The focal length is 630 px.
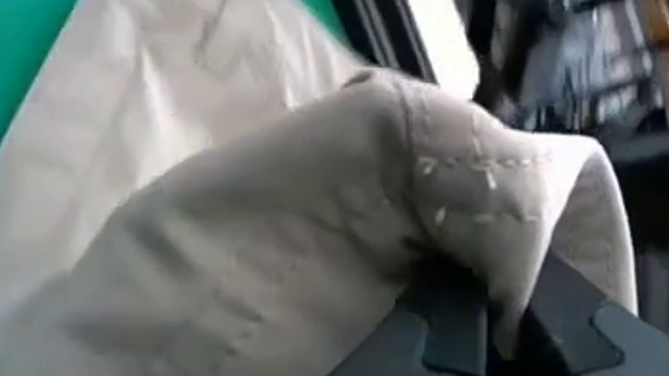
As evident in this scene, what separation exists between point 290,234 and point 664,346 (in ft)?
0.172

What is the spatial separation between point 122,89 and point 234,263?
0.739 ft

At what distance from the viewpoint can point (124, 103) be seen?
297mm

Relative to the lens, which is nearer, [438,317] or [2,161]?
[438,317]

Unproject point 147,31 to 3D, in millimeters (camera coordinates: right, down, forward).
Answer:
(-87, -74, 303)

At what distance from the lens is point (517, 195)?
7.8 centimetres

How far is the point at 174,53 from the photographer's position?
0.306 metres

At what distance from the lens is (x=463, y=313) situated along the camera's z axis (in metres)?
0.070

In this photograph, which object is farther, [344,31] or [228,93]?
[344,31]

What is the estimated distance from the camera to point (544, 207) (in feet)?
0.258

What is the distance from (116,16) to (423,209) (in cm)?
25.7

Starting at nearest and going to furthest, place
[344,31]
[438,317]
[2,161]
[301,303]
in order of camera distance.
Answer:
1. [438,317]
2. [301,303]
3. [2,161]
4. [344,31]

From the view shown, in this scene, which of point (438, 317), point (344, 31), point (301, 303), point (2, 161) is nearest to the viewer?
point (438, 317)

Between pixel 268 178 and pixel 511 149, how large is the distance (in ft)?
0.113

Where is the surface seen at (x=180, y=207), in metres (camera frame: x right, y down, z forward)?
(-0.023, 0.003, 0.097)

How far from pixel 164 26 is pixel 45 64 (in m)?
0.055

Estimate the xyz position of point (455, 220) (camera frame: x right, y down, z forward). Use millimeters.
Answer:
(16, 4, 81)

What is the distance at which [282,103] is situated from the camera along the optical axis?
0.313 meters

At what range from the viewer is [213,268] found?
9.6cm

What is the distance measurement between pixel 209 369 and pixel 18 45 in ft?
0.817

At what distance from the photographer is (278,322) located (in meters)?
0.096

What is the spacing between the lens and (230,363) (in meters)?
0.098
